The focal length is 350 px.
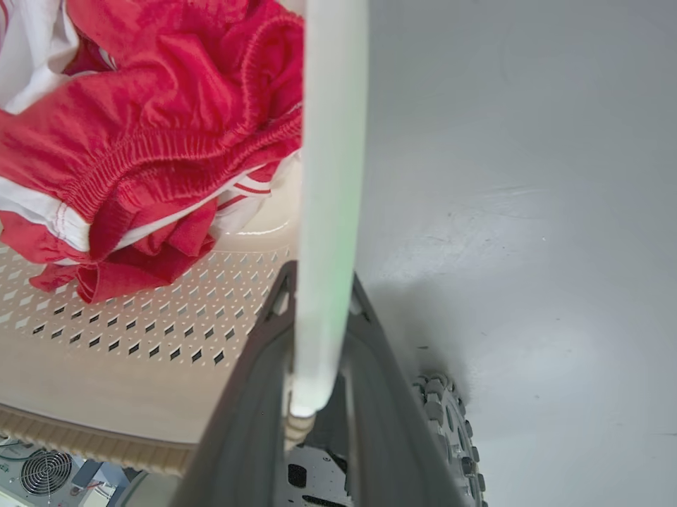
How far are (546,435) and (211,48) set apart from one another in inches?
22.79

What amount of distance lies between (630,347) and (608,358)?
0.082 ft

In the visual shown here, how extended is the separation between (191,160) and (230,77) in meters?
0.049

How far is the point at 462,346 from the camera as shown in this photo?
0.431 meters

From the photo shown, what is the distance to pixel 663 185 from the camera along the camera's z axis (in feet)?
1.000

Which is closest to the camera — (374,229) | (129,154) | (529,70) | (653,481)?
(129,154)

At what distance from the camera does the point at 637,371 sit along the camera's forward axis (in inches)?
15.76

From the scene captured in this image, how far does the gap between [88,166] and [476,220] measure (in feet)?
1.043

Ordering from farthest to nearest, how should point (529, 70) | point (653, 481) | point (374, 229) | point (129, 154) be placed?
point (653, 481) → point (374, 229) → point (529, 70) → point (129, 154)

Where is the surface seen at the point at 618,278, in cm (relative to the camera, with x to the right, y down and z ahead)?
(26.9, 2.4, 35.0)

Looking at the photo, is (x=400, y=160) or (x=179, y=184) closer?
(x=179, y=184)

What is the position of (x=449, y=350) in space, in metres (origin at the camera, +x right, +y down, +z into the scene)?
(0.134, 0.118, 0.437)

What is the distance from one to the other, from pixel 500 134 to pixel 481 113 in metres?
0.024

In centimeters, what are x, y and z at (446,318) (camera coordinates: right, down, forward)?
(12.2, 7.5, 41.3)

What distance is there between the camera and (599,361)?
40.2 cm

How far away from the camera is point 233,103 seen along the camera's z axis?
18.0 centimetres

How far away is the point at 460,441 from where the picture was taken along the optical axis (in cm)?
42.0

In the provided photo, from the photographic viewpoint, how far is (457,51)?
0.933 feet

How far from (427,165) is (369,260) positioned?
119 millimetres

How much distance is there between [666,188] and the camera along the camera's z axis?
305mm

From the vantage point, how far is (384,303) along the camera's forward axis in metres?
0.418

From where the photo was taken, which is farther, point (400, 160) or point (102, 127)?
point (400, 160)

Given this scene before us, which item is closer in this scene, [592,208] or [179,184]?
[179,184]
